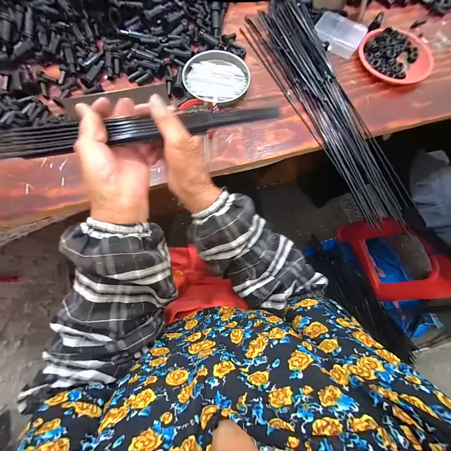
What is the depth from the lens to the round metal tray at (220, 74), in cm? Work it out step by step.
Opposite edges: (182, 77), (250, 78)
True size parallel to the image plane ≈ 14.0 cm
Size in pixels = √((250 − 182)² + (78 − 77)²) = 68 px
Focal length ≈ 210 px
Distance from the camera = focal length × true size ÷ size in pixels = 210 × 14.0 ÷ 68 = 43.2 cm
